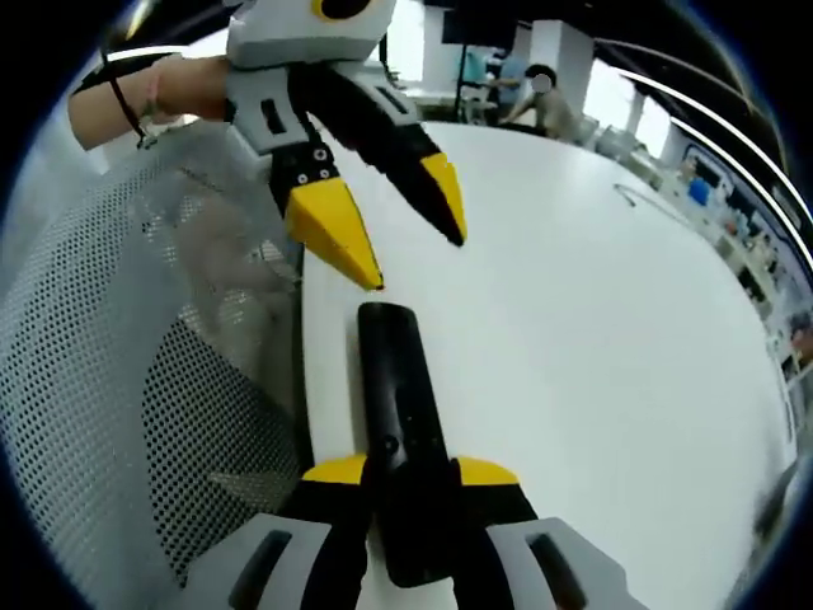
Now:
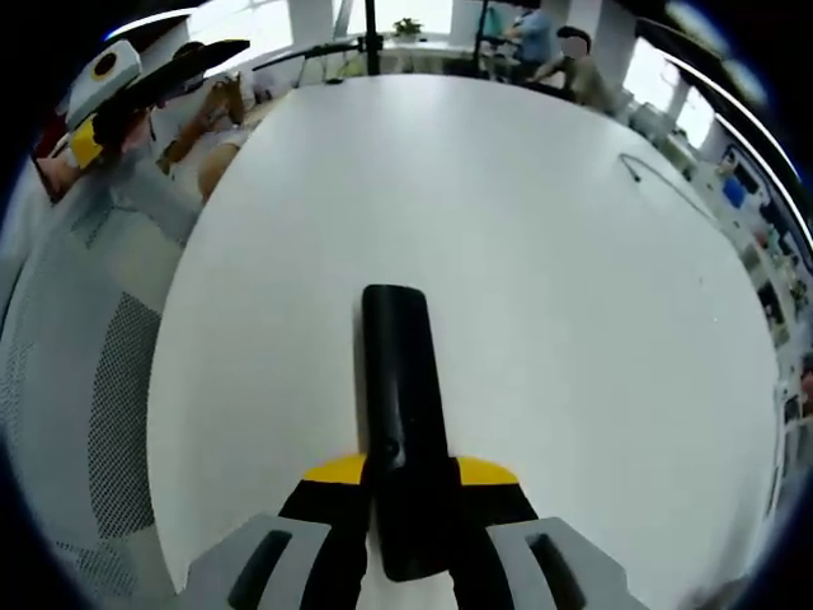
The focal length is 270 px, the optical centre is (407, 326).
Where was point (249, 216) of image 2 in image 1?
[380, 230]
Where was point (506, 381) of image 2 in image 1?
[628, 339]
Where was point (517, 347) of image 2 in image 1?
[624, 319]
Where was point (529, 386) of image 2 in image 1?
[638, 341]
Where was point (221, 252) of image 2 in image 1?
hidden
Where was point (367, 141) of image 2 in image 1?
hidden
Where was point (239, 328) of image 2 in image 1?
[439, 323]
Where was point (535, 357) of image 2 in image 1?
[633, 324]
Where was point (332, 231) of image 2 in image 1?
[480, 248]
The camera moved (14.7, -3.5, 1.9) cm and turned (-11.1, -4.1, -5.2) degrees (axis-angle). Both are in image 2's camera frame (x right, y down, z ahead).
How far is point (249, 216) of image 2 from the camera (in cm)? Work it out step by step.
Match in image 1: (380, 230)
Lens distortion: too large to triangulate
Depth: about 20.2 cm
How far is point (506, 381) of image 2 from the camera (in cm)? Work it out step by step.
Match in image 1: (628, 339)
Lens distortion: too large to triangulate
Depth: about 14.3 cm
